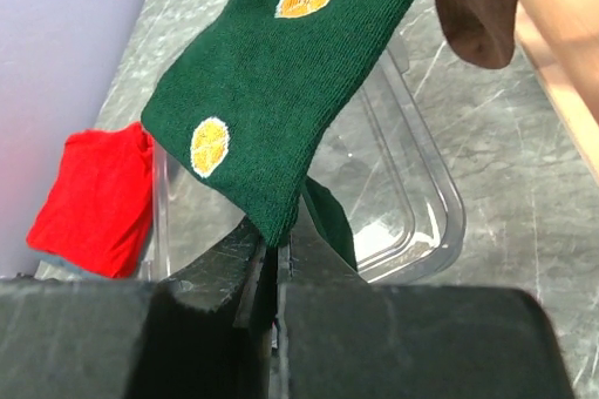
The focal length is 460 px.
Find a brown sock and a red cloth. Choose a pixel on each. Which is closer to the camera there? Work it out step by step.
Brown sock: at (477, 35), depth ≈ 35.8 cm
Red cloth: at (94, 221), depth ≈ 67.6 cm
Depths: 35.8 < 67.6
Answer: brown sock
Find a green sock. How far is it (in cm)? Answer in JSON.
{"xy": [243, 109], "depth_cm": 11.5}
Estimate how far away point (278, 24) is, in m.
0.12
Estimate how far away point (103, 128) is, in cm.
87.9
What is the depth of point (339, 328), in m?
0.03
